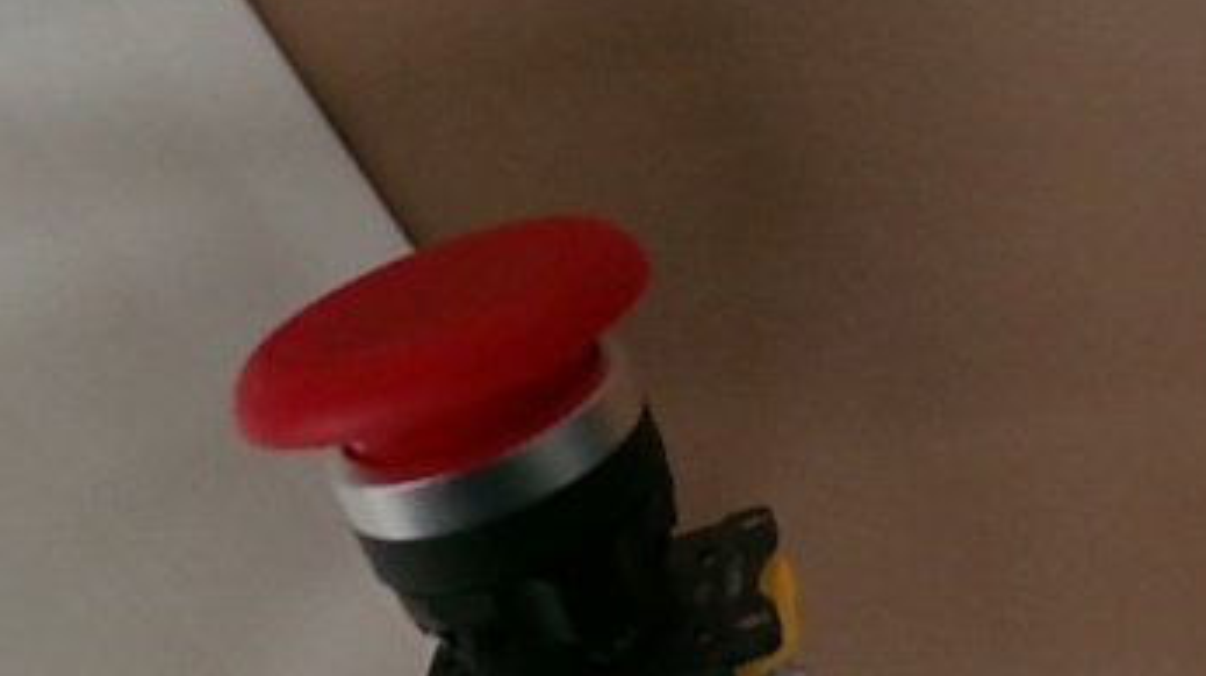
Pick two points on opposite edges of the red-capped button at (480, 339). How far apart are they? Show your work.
Actual size ~ 3.7 cm
Edge pixels: (269, 445), (643, 258)
Size in pixels = sqrt((643 - 269)**2 + (445 - 258)**2) = 418 px
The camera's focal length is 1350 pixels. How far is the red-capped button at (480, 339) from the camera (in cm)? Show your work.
Depth = focal length * actual size / size in pixels = 1350 * 3.7 / 418 = 11.9 cm
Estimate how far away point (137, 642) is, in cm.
30.0
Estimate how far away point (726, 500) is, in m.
0.534
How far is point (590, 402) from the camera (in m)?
0.119
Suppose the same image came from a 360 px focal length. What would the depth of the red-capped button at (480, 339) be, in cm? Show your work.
Depth = focal length * actual size / size in pixels = 360 * 3.7 / 418 = 3.2 cm
